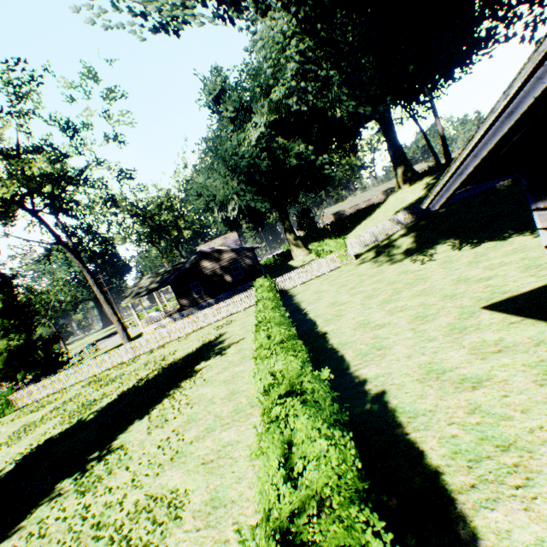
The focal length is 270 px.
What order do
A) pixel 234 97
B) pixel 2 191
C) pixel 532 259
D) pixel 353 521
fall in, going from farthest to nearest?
pixel 234 97 → pixel 2 191 → pixel 532 259 → pixel 353 521

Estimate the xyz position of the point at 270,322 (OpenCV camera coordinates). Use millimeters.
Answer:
(-99, 1627, 9055)

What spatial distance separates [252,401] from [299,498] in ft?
19.2

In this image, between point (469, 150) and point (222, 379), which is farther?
point (222, 379)

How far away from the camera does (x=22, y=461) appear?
1116 centimetres

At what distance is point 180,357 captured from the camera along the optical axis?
16.4 meters

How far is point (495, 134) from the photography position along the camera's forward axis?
266 centimetres

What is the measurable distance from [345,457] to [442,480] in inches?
87.9

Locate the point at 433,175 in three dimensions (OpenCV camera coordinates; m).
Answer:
(19.65, -12.00, 33.53)

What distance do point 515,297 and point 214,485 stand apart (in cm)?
892

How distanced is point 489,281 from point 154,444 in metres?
11.8

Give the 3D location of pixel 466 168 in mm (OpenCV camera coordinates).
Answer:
(2297, -1248, 3260)

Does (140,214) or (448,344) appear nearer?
(448,344)

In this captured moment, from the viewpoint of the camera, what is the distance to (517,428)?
4.12 meters

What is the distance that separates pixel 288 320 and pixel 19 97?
70.2ft

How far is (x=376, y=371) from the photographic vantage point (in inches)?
274

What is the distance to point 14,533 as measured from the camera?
6.80m

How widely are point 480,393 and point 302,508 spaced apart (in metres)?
4.30

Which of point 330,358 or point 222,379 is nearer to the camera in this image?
point 330,358

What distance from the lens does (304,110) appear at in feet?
95.1

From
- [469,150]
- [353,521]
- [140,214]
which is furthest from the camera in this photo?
[140,214]

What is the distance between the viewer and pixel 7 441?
14.6 metres

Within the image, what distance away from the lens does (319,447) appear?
122 inches
